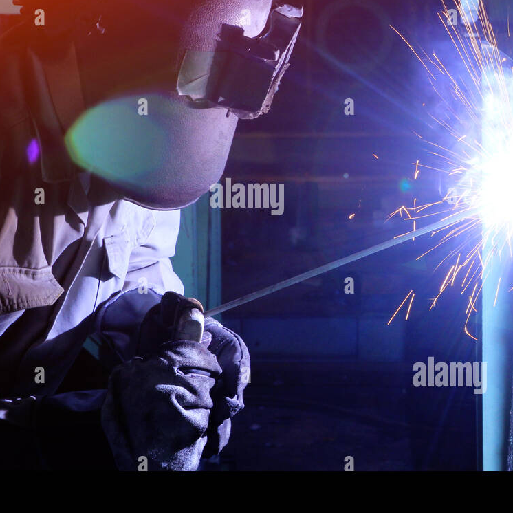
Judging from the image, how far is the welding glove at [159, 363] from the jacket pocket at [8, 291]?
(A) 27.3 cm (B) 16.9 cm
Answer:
(B)
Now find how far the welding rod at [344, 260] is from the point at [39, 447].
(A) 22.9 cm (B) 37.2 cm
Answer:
(B)
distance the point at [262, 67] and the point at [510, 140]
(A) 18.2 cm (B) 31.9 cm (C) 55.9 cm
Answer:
(B)
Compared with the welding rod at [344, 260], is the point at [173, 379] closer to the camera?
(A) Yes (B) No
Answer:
(A)
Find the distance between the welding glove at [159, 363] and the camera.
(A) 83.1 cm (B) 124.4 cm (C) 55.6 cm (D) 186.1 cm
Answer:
(A)
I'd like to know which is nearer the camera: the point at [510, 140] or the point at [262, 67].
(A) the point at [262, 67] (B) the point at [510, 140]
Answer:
(A)
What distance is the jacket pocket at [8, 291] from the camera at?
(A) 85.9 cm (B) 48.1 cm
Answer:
(A)
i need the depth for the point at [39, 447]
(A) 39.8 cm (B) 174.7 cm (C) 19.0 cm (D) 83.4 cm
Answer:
(D)
